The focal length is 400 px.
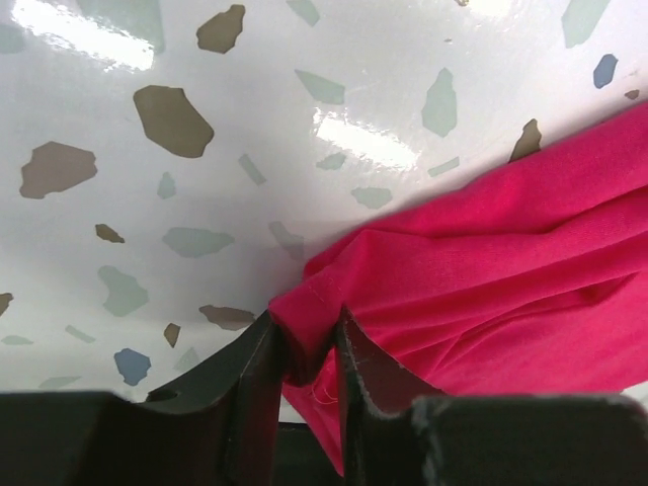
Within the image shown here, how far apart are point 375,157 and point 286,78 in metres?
0.04

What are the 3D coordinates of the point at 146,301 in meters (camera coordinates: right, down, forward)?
(-0.063, 0.019, 0.134)

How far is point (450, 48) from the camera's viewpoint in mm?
105

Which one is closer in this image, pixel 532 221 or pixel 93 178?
pixel 93 178

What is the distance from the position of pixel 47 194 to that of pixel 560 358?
220 mm

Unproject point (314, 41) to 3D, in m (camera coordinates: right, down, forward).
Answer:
(-0.004, -0.051, 0.098)

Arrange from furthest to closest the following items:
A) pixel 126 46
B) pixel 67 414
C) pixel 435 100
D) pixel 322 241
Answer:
pixel 322 241 > pixel 435 100 > pixel 126 46 > pixel 67 414

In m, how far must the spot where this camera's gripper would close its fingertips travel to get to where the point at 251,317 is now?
0.02

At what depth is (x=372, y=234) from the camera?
0.13 metres

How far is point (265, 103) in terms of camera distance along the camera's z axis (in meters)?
0.10

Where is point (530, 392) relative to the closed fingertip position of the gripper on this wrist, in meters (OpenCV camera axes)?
(0.115, 0.054, 0.061)

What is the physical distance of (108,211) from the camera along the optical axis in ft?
0.37

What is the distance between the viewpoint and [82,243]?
11.7 centimetres

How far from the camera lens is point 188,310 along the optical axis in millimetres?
140

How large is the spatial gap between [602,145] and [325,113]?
9.0 cm

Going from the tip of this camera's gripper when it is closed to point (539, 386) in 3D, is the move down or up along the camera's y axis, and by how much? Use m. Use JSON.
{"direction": "down", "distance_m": 0.050}

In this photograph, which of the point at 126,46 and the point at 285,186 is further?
the point at 285,186

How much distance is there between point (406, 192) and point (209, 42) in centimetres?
7.2

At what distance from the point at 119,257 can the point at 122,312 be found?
2.4cm

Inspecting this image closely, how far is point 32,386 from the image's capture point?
0.15 meters

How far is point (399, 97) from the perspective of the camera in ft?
0.36

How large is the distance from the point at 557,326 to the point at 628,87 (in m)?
0.10

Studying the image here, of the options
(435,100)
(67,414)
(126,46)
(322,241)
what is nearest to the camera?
(67,414)

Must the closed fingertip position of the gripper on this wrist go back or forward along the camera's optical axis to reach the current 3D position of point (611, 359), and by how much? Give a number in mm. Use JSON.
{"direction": "forward", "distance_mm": 54}

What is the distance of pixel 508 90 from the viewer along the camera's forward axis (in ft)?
0.38

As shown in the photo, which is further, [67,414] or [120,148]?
[120,148]

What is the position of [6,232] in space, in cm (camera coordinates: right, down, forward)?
(-9.1, -0.4, 11.0)
